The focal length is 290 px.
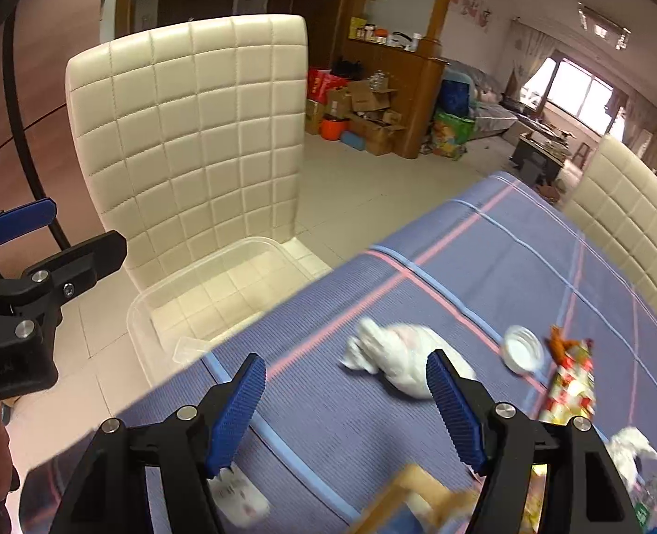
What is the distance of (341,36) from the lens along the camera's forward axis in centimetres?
186.4

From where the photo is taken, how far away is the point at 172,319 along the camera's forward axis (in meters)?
0.512

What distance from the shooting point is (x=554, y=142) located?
2.280m

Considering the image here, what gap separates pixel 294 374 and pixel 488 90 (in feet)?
17.328

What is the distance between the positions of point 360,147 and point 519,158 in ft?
6.299

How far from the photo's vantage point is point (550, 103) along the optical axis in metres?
3.530

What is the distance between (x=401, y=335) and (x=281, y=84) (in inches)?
17.36

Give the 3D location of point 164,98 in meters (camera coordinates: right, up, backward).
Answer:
(-0.238, 0.243, -0.307)

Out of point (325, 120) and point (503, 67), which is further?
point (503, 67)

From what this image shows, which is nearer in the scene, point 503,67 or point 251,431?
point 251,431

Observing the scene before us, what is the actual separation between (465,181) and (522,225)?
80.81 inches

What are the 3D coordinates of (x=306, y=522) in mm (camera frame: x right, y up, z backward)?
(-15, -136, -108)

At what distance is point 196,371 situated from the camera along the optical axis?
0.533 ft

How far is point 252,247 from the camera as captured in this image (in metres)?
0.454

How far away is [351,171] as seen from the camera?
74.35 inches

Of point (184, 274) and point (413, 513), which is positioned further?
point (184, 274)

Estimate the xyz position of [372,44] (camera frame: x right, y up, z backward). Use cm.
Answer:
(31.9, 180.3, -178.1)

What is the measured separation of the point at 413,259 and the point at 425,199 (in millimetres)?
1676

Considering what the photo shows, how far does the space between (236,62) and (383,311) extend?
0.418 m

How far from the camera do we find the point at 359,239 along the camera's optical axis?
142.4cm

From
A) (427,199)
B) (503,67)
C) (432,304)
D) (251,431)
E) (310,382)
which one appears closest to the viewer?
(251,431)

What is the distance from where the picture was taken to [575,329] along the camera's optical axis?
21.4 centimetres

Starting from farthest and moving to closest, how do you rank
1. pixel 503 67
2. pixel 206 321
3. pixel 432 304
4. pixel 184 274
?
pixel 503 67 → pixel 206 321 → pixel 184 274 → pixel 432 304
